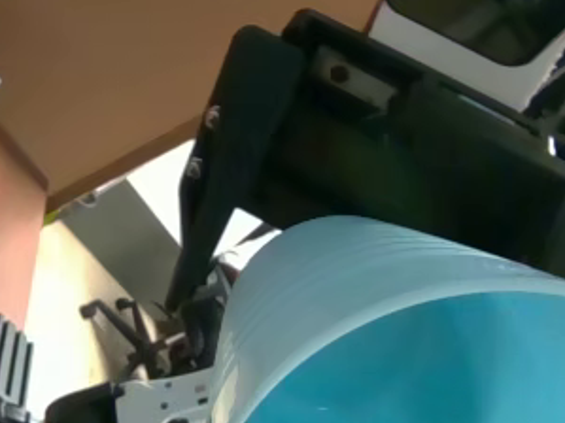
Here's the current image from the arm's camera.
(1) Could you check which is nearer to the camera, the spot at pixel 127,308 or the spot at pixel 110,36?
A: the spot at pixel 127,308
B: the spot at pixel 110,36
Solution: B: the spot at pixel 110,36
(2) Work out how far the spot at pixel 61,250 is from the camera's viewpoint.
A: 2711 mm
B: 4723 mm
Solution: A: 2711 mm
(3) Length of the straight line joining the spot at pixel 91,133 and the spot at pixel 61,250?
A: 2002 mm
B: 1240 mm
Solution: A: 2002 mm
